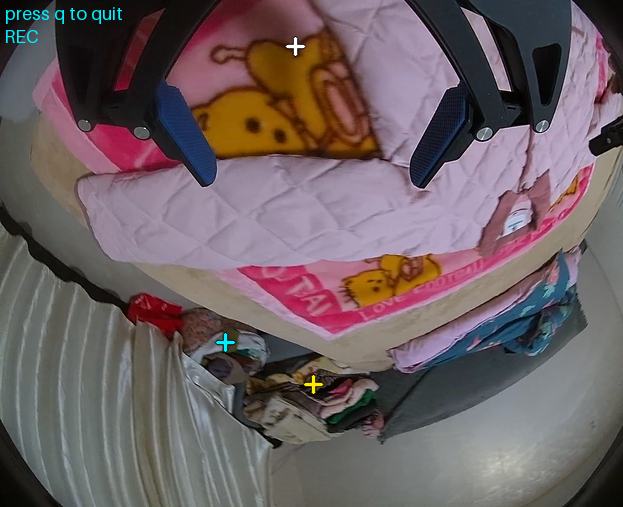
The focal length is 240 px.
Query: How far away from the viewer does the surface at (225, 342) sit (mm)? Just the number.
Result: 1228
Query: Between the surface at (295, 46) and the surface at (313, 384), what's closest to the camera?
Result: surface at (295, 46)
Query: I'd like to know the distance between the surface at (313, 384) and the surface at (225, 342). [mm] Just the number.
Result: 628
